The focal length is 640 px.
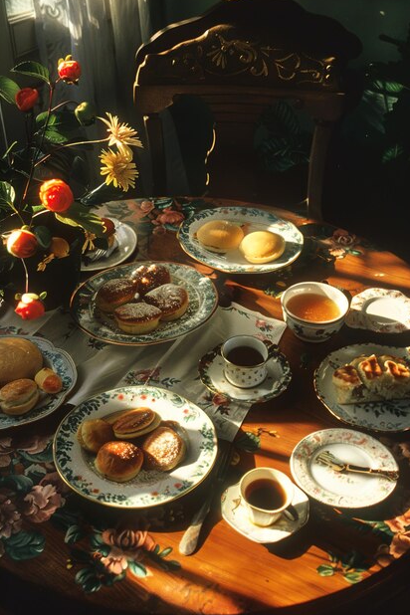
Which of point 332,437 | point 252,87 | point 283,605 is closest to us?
point 283,605

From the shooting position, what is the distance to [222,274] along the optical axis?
1.51 m

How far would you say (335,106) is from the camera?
1.75m

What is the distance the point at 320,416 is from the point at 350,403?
0.06 metres

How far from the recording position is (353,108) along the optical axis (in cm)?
274

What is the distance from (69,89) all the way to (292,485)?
184 cm

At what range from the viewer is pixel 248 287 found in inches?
57.7

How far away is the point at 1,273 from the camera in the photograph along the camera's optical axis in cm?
122

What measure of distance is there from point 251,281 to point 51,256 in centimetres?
48

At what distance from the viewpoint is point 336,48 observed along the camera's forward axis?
1.82 metres

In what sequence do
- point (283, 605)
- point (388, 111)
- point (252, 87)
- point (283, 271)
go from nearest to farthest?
1. point (283, 605)
2. point (283, 271)
3. point (252, 87)
4. point (388, 111)

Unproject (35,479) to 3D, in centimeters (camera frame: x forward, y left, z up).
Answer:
(102, 27, -27)

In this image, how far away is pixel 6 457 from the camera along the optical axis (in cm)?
105

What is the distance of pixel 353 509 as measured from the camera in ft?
3.17

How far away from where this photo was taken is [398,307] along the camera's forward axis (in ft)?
4.53

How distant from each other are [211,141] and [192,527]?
7.86 feet

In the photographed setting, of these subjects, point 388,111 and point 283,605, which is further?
point 388,111

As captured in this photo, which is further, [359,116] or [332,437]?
[359,116]

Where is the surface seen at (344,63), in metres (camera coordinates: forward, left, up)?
(1.81, -0.40, 0.69)

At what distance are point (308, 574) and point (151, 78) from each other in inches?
55.8

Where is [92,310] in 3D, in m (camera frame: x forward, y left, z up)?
(1.32, 0.23, -0.01)

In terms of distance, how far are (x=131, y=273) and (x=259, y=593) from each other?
75cm
